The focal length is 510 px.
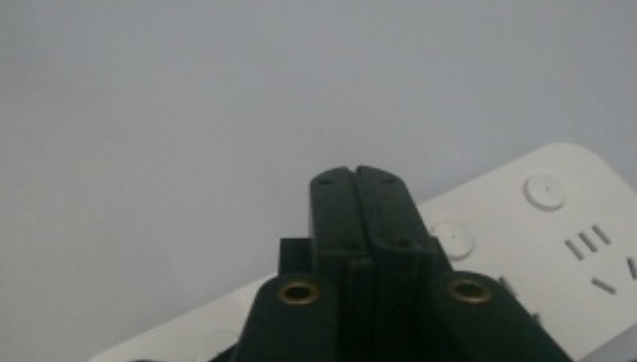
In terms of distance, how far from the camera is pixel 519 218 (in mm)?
182

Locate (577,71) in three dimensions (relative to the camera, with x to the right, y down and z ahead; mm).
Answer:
(136, -58, 270)

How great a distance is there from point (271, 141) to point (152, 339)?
0.109m

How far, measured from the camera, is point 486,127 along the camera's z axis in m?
0.246

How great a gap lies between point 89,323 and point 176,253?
0.131ft

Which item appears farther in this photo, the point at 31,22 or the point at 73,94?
the point at 31,22

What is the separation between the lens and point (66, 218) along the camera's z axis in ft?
0.670

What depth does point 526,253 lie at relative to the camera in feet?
0.572

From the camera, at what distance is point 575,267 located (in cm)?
17.3

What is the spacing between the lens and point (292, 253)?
8.8cm

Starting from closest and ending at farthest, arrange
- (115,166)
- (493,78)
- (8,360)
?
(8,360)
(115,166)
(493,78)

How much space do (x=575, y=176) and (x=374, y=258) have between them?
5.82 inches

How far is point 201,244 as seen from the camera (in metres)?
0.203

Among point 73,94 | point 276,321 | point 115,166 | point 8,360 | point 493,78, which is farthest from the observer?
point 493,78

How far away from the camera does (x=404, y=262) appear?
7.4 centimetres

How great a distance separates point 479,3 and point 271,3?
12.0 centimetres

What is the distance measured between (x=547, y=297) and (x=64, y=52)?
245 millimetres

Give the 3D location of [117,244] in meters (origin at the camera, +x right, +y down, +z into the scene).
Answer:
(-0.080, 0.025, 0.200)

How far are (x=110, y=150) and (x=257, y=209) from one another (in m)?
0.073

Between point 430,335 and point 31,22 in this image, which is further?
point 31,22

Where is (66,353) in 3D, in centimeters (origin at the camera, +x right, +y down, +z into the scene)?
(-8.9, 6.1, 17.6)

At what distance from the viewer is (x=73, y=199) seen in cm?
20.9

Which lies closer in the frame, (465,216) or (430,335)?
(430,335)
